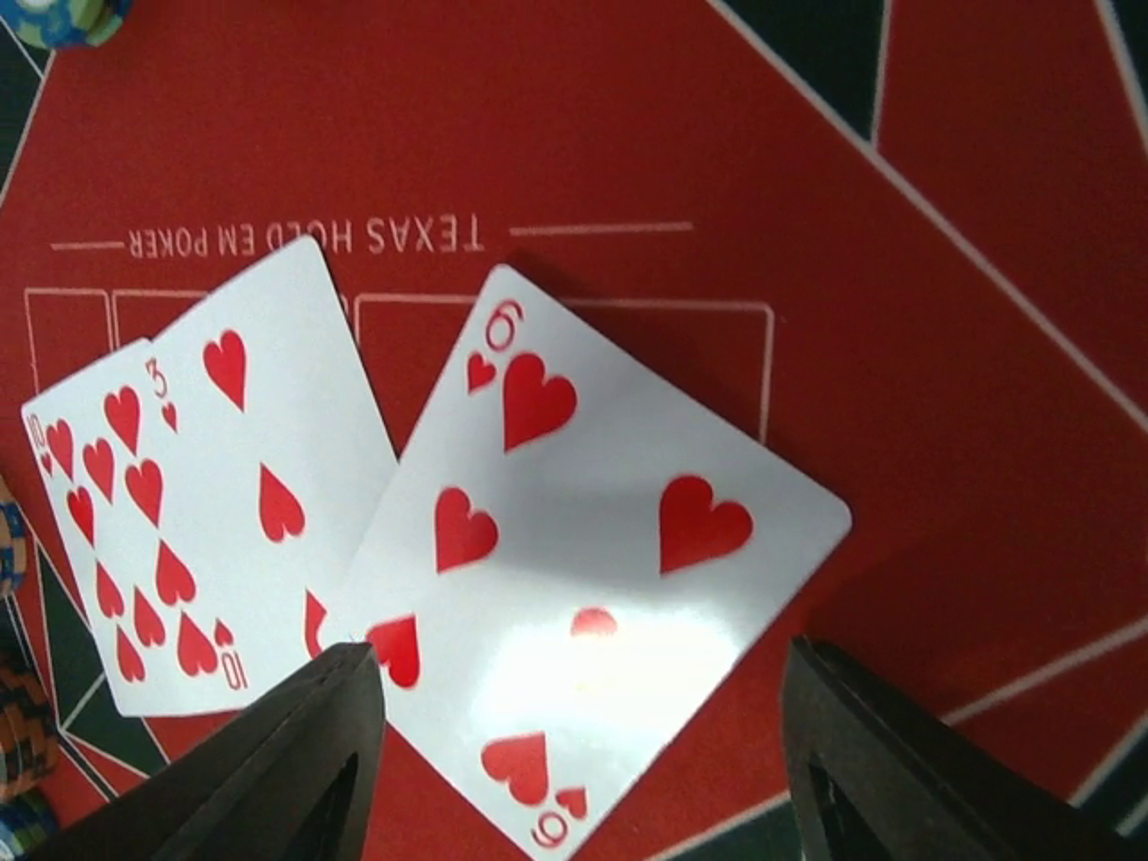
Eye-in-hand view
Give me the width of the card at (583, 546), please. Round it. 0.06 m.
